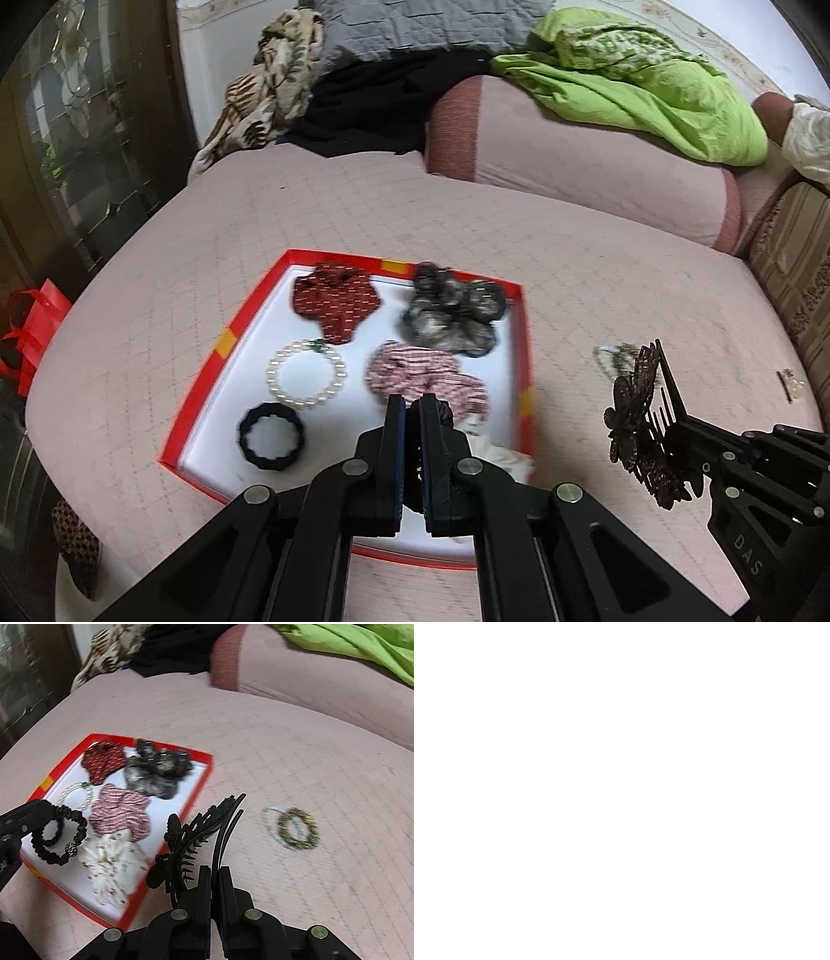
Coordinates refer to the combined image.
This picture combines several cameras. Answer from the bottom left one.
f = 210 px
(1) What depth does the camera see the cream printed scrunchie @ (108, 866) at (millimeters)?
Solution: 192
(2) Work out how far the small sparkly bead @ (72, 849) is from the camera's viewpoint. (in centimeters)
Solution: 21.4
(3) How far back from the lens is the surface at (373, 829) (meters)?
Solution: 0.251
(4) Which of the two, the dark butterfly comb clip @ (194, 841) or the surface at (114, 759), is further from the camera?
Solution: surface at (114, 759)
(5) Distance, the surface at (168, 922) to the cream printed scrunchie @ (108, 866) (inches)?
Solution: 6.2
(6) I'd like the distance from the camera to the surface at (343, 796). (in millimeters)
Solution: 293
